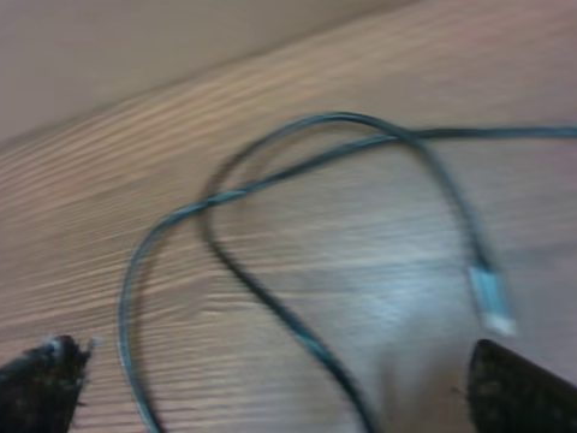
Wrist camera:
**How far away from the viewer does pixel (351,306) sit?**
198 mm

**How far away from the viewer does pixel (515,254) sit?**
182 mm

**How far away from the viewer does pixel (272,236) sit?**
222 mm

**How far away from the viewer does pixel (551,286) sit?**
174 mm

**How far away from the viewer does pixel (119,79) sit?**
288 mm

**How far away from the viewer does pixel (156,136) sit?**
271 mm

